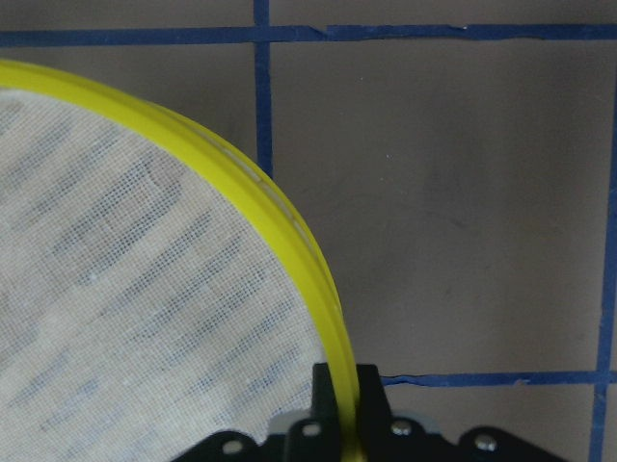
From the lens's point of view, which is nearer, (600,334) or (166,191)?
(166,191)

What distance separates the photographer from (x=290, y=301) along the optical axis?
156mm

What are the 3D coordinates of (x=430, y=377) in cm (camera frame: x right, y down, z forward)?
(8.6, 10.5, 32.1)

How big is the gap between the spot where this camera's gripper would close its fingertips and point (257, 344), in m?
0.036

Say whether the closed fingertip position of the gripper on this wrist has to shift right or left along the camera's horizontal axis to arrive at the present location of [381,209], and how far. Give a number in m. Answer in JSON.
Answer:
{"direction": "right", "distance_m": 0.036}

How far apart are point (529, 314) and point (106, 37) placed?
339 mm

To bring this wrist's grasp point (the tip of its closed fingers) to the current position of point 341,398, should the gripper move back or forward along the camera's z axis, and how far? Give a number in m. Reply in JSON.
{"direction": "back", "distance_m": 0.025}

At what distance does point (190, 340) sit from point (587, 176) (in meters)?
0.276

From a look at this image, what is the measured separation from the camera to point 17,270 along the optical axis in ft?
0.546

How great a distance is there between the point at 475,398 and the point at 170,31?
0.327 metres

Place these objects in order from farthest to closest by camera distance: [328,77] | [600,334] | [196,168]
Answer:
[600,334], [328,77], [196,168]

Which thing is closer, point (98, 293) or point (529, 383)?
point (98, 293)

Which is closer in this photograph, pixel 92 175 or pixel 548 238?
pixel 92 175

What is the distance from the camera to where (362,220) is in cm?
30.4

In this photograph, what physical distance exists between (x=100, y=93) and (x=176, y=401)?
122mm

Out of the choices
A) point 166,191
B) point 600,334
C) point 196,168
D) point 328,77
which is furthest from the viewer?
point 600,334

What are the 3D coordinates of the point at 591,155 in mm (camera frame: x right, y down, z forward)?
(187, -51, 298)

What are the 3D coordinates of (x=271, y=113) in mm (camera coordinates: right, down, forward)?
(-26, -77, 293)

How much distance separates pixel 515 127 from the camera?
295mm

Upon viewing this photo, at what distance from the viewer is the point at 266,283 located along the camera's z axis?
0.520 feet

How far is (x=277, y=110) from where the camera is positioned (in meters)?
0.293

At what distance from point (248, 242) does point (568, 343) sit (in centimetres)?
27.2

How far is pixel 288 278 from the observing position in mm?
152

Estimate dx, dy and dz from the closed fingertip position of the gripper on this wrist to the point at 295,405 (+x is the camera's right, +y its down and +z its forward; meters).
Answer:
(-0.017, 0.005, 0.001)

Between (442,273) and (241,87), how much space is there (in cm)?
18.4

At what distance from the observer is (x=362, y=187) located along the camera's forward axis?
301mm

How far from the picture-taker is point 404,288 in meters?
0.311
